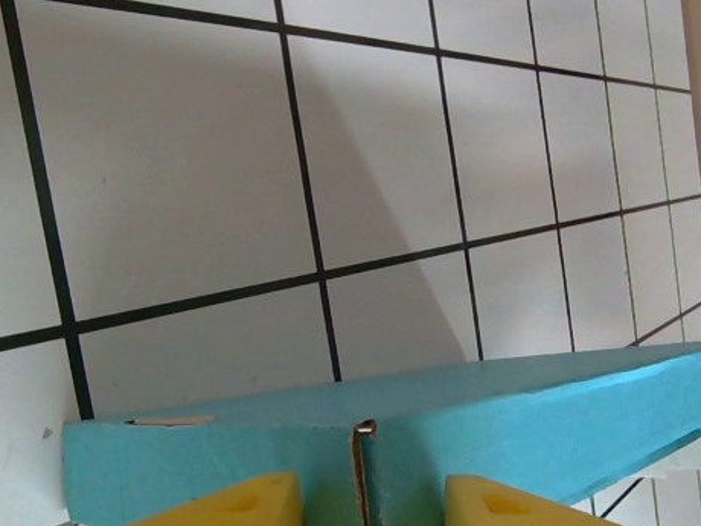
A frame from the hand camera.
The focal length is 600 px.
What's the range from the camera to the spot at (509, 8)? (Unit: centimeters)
The spot at (509, 8) sits about 36.2 cm away.
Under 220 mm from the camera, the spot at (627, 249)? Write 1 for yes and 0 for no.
0
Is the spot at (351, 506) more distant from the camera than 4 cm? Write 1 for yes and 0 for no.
1
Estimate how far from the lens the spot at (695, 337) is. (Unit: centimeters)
54.7 cm.
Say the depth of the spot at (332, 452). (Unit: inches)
Roughly 3.5 in.
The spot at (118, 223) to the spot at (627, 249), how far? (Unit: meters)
They're about 0.386 m apart.
